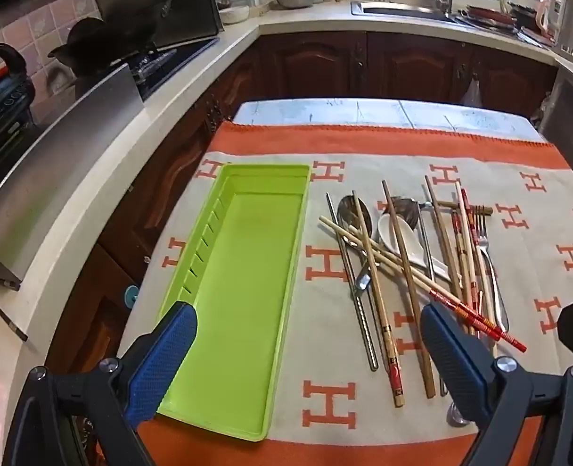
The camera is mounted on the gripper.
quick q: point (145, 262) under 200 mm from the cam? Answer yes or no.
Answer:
No.
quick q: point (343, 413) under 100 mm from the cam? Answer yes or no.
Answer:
No.
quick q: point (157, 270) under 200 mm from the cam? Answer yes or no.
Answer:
No.
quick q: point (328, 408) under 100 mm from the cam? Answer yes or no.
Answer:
No.
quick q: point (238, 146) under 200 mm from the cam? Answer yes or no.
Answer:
No.
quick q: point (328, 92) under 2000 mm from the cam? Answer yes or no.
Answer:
Yes.
